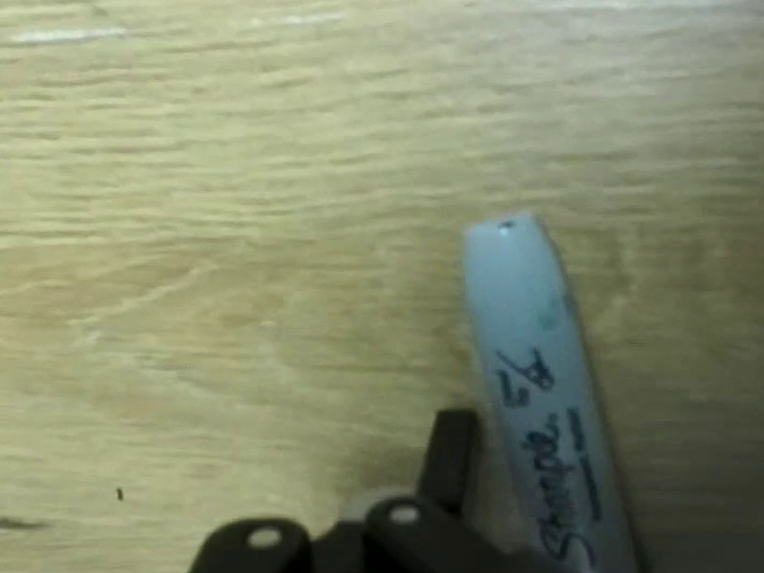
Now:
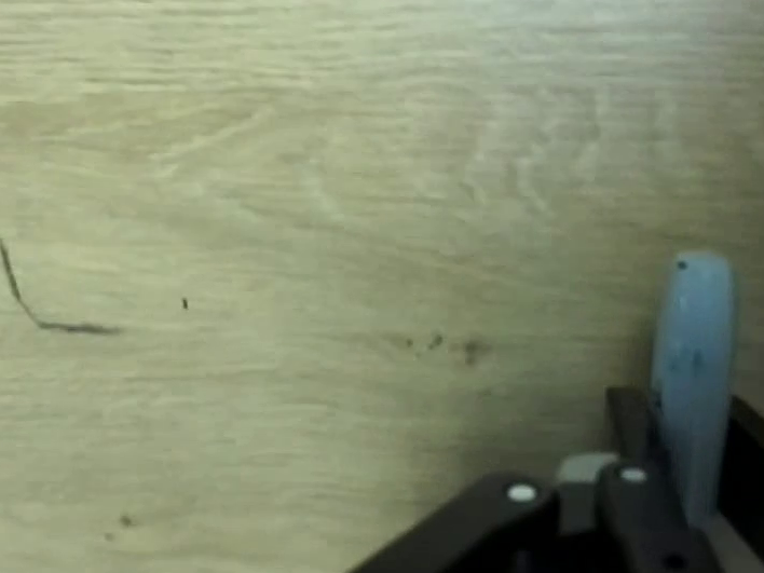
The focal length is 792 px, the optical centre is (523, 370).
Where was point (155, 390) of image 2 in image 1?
out of view
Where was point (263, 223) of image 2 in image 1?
[208, 399]
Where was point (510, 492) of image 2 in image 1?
on the gripper
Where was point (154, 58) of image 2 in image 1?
[68, 208]
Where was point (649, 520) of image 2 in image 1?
on the gripper
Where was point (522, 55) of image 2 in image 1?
[524, 191]
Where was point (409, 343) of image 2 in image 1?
hidden
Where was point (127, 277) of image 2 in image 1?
[48, 463]
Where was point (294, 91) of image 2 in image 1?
[238, 241]
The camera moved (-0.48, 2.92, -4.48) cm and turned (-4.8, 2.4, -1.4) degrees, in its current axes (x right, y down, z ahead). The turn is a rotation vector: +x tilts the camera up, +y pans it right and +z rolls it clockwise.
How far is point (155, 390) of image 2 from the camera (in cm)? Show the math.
Match in image 1: out of view, so can't triangulate
Estimated depth ≈ 23.4 cm
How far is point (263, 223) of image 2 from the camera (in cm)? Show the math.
Match in image 1: (208, 399)
Lens distortion: small
Without the rotation = (208, 399) rotated by (4.8, -2.4, 1.4) degrees = (169, 324)
Parallax in y = 324 - 223 = 101 px
Pixels from centre = 324 - 370 = -46 px
Depth = (focal length × move down - pixels from centre × move ahead) / parallax = (792 × 2.92 - (-46) × (-4.48)) / 101 = (2312.64 - 206.08) / 101 = 2106.56 / 101 = 20.9 cm
